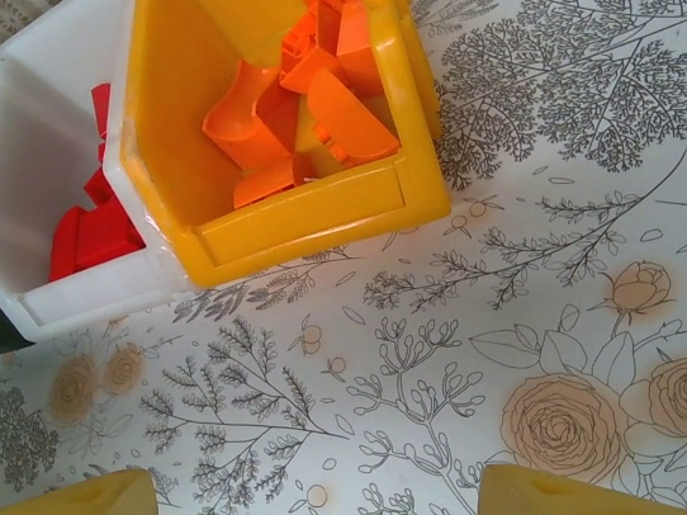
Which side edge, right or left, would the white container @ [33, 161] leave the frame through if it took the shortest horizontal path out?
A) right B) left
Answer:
B)
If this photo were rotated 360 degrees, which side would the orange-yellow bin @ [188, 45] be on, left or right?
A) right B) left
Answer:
B)
